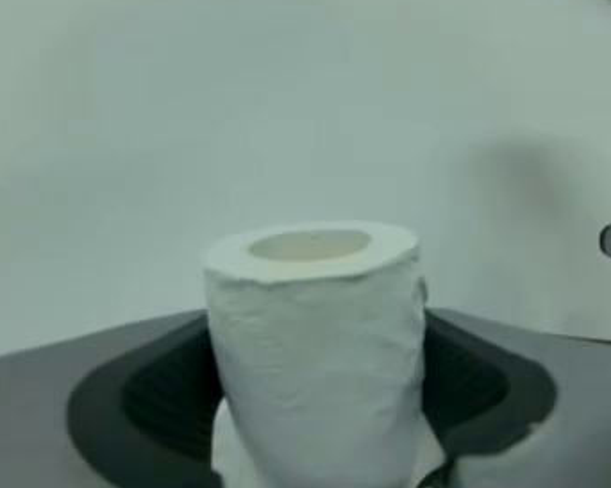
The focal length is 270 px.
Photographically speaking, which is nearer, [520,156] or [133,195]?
[133,195]

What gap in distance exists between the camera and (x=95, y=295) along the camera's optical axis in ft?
0.567

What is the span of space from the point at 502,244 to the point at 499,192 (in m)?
0.055

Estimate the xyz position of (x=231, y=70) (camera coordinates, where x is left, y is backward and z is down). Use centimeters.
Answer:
(6.8, -20.0, -14.8)

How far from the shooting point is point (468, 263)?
0.226m

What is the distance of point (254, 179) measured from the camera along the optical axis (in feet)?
0.650

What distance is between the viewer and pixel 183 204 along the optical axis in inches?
7.37

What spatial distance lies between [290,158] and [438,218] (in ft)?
0.461

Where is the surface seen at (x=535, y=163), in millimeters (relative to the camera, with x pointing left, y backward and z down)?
(-282, -255, -85)

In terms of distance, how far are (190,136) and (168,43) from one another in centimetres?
10.5

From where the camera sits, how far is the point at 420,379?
10.3 cm

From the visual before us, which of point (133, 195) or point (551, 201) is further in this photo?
point (551, 201)

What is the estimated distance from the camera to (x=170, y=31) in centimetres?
19.2

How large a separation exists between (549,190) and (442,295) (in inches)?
8.40

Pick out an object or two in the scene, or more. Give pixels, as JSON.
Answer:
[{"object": "roll", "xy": [317, 363]}]

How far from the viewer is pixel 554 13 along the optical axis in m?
0.331

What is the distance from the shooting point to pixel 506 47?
0.273m
